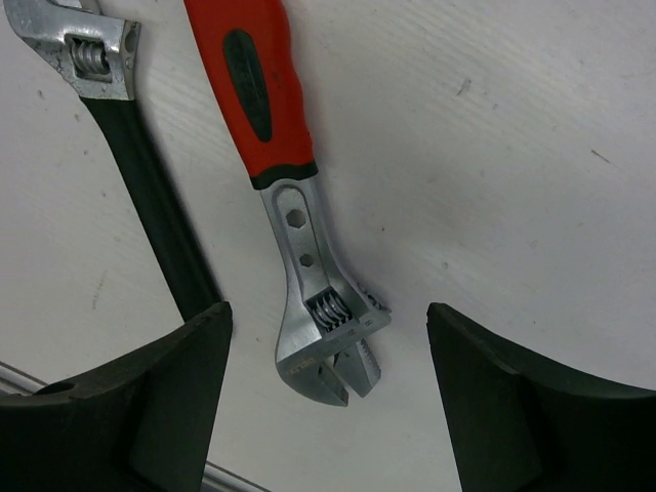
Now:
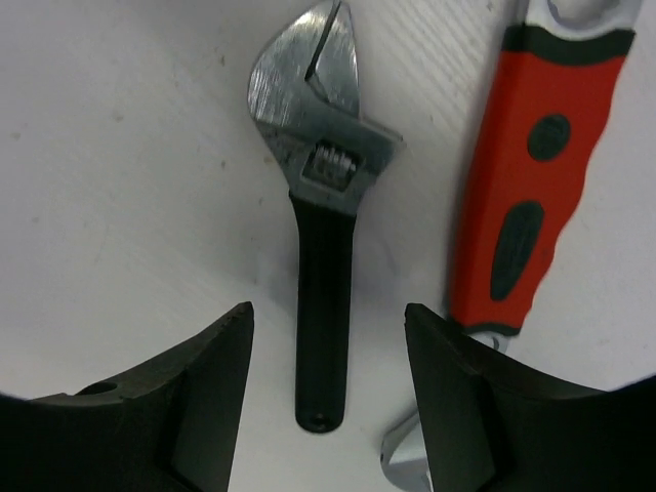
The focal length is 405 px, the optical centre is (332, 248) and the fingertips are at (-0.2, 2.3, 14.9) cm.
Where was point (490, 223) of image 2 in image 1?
[216, 64]
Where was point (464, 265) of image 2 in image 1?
[226, 116]
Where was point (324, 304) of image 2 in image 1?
[148, 192]
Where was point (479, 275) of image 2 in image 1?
[236, 118]
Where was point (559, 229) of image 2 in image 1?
[278, 46]
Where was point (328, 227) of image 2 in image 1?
[115, 117]
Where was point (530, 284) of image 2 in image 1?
[284, 113]
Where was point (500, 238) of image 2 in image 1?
[230, 74]
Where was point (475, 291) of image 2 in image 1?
[242, 138]
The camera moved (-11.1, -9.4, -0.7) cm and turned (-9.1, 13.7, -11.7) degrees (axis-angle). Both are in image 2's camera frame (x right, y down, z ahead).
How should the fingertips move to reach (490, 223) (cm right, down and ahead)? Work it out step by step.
In image 1: (216, 64)
Lens distortion: small
Corrected for the turn = (216, 64) rotated by (9.1, -13.7, 11.7) degrees = (141, -80)
Parallax in x = 141 - 490 = -349 px
Pixels from centre = 141 - 332 = -191 px
Depth = (focal length * move right - pixels from centre * move ahead) / parallax = (405 * (-11.1) - (-191) * (-0.7)) / (-349) = (-4495.5 - 133.7) / (-349) = -4629.2 / (-349) = 13.3 cm
Right of the camera = (x - centre x) * depth / focal length = (490 - 332) * 13.3 / 405 = 5.2 cm
Down from the camera = (y - centre y) * depth / focal length = (223 - 248) * 13.3 / 405 = -0.8 cm
Offset = (right, down, depth) - fingertips = (5.2, -0.8, 13.3) - (-0.2, 2.3, 14.9) = (5.4, -3.1, -1.6) cm
Between the fingers? no
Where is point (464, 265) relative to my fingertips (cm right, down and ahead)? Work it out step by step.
In image 1: (226, 116)
Lens distortion: small
Corrected for the turn = (226, 116) rotated by (9.1, -13.7, 11.7) degrees = (144, -10)
Parallax in x = 144 - 464 = -320 px
Pixels from centre = 144 - 332 = -188 px
Depth = (focal length * move right - pixels from centre * move ahead) / parallax = (405 * (-11.1) - (-188) * (-0.7)) / (-320) = (-4495.5 - 131.6) / (-320) = -4627.1 / (-320) = 14.5 cm
Right of the camera = (x - centre x) * depth / focal length = (464 - 332) * 14.5 / 405 = 4.7 cm
Down from the camera = (y - centre y) * depth / focal length = (265 - 248) * 14.5 / 405 = 0.6 cm
Offset = (right, down, depth) - fingertips = (4.7, 0.6, 14.5) - (-0.2, 2.3, 14.9) = (4.9, -1.7, -0.4) cm
Between the fingers? maybe
